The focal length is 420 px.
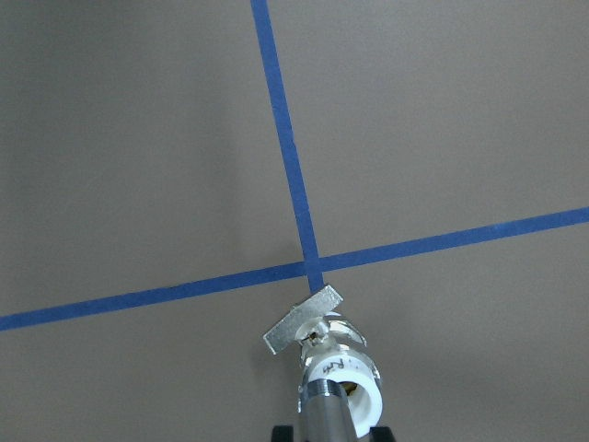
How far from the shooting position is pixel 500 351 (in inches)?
11.50

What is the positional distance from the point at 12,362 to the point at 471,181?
338 millimetres

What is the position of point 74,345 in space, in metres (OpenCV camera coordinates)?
(-0.153, 0.088, 0.293)

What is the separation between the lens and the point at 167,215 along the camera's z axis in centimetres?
28.5

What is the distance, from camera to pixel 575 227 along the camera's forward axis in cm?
28.4

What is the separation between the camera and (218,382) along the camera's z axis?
0.29 metres

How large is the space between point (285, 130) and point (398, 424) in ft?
0.71

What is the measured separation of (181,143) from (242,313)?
122 mm

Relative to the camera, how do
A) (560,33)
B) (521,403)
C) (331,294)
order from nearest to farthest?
(331,294)
(560,33)
(521,403)

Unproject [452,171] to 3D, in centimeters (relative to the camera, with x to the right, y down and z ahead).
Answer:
(10.4, -3.1, 28.1)

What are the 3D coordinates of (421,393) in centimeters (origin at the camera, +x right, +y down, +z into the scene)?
(8.8, 12.1, 29.5)

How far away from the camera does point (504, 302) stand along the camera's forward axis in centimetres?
28.9

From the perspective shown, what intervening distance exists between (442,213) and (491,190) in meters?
0.04

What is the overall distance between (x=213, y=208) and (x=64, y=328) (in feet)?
0.44

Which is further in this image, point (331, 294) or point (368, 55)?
point (368, 55)

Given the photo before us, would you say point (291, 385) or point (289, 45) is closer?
point (289, 45)

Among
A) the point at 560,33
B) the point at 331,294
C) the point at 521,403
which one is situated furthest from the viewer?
the point at 521,403

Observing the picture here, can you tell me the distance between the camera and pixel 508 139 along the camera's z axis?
27.9cm

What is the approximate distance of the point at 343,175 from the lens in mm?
282

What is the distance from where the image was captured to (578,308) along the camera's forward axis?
0.29 m

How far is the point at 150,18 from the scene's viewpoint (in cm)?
27.3

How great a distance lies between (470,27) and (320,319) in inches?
8.22
